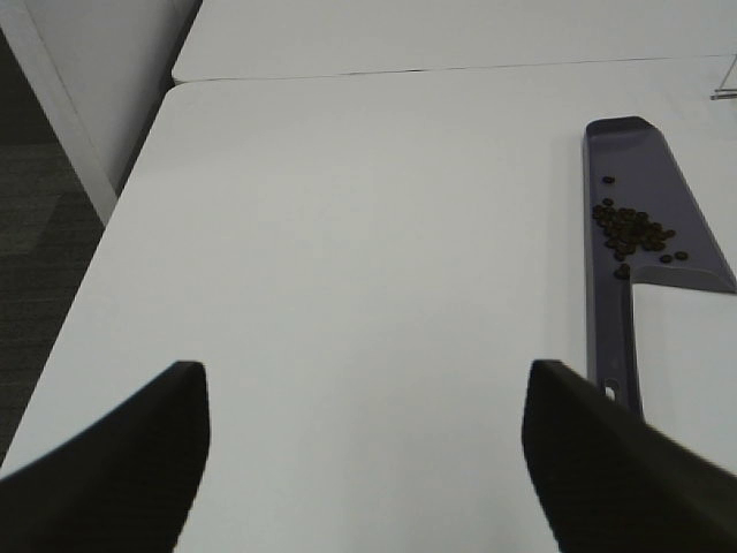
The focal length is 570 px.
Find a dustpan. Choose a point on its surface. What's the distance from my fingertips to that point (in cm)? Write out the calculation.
Where the fingertips would meet: pixel (366, 400), depth ≈ 12.1 cm
Dustpan: pixel (632, 186), depth ≈ 53.7 cm
Forward = object depth − fingertip depth = 53.7 − 12.1 = 41.6 cm
Right of the fingertips ≈ 25.0 cm
Down from the fingertips ≈ -9.3 cm
Straight-line distance = √(forward² + right² + down²) = √(41.6² + 25.0² + (-9.3)²) = 49.4 cm
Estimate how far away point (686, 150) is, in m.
0.56
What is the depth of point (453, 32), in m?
0.73
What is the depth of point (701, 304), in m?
0.45
